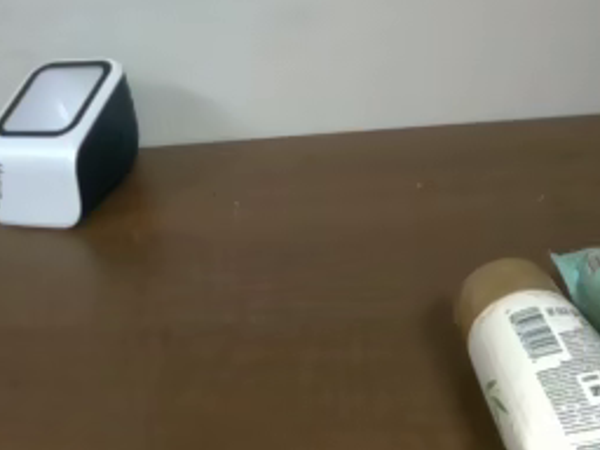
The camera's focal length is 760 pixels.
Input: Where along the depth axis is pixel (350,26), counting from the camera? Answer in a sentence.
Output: Pixel (350,26) appears at a camera distance of 59.6 centimetres.
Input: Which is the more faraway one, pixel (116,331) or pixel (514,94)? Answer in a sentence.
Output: From the camera's viewpoint, the farther of pixel (116,331) and pixel (514,94) is pixel (514,94).
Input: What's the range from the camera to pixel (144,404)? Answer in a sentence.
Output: Measured from the camera, pixel (144,404) is 37.2 centimetres away.
